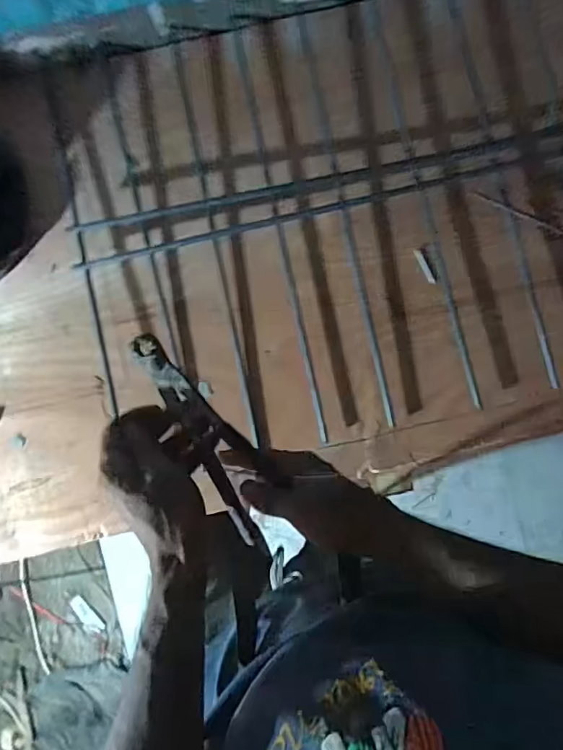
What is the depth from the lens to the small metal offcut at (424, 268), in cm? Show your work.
Opposite edges: (417, 249), (435, 284)
True size parallel to the image plane ≈ 5.5 cm
Size in pixels = √((435 - 417)² + (284 - 249)²) = 39 px
Focal length ≈ 470 px
Depth = focal length · true size / size in pixels = 470 · 5.5 / 39 = 66.3 cm
